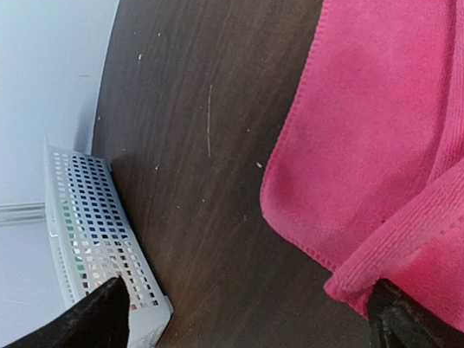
[request] Determine the vertical component, in the gripper camera image, of the pink towel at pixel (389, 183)'s offset from the gripper's pointing line.
[reply] 2.4 cm up
[request] How should I move, left or right, to get my gripper in line with the pink towel?
[reply] Right
[request] Relative to the TCP, is the basket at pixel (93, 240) off to the right?
[reply] Nope
